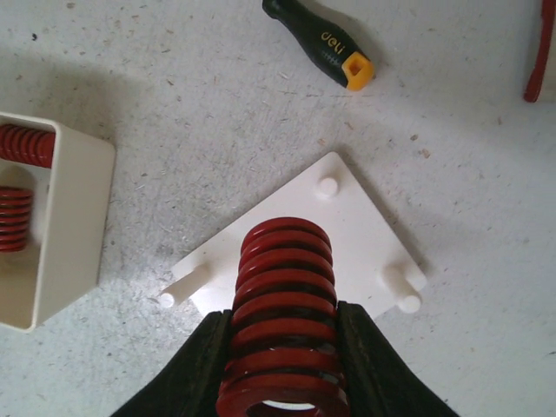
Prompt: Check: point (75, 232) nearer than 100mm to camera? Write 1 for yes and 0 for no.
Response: 0

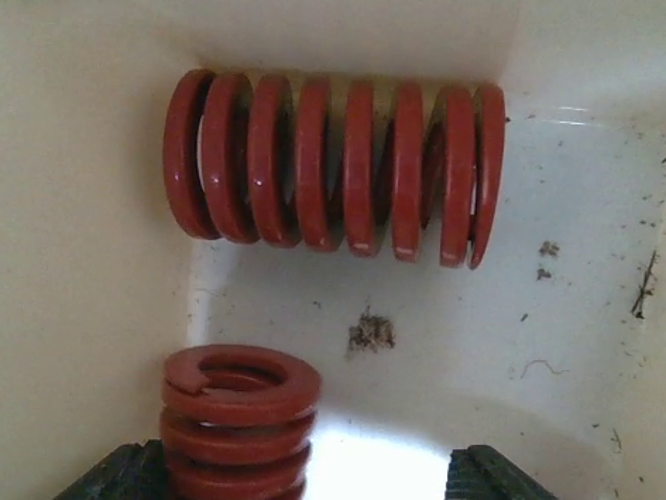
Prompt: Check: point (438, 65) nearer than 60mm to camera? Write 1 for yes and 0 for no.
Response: 0

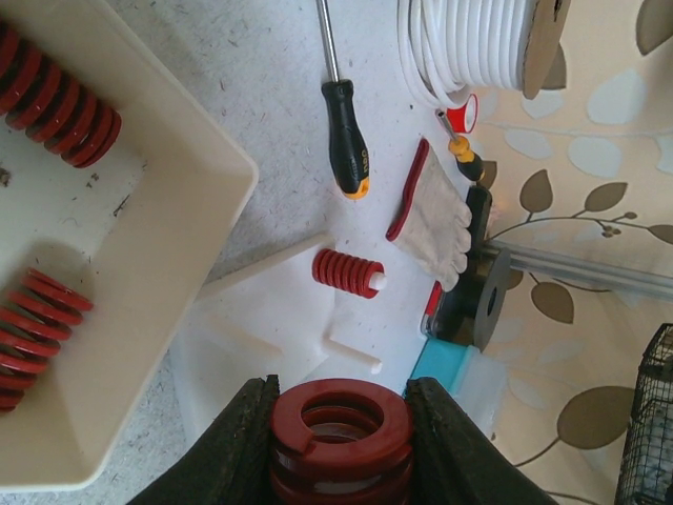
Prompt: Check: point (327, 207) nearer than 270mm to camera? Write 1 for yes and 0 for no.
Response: 0

